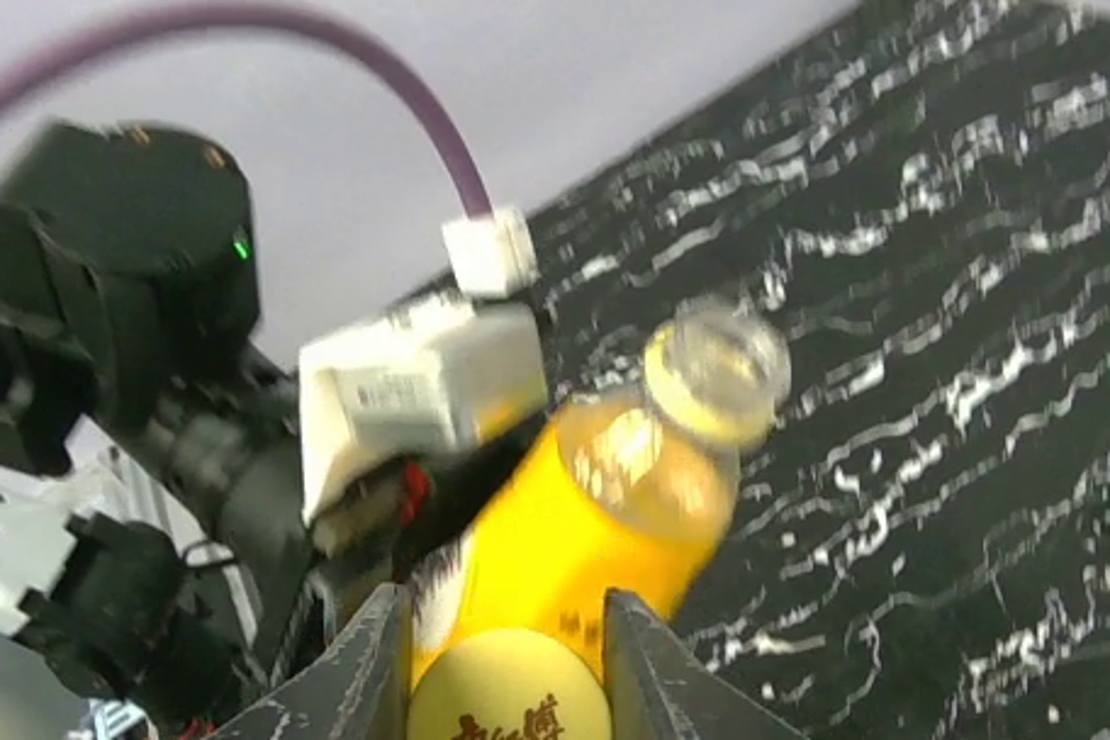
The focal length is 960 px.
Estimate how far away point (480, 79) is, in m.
0.765
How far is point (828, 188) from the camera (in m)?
0.686
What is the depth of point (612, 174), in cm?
79.7
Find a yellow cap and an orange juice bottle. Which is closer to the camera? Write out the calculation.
Yellow cap: at (509, 714), depth ≈ 12.9 cm
Orange juice bottle: at (619, 500), depth ≈ 21.4 cm
Comparison: 12.9 < 21.4
Closer to the camera: yellow cap
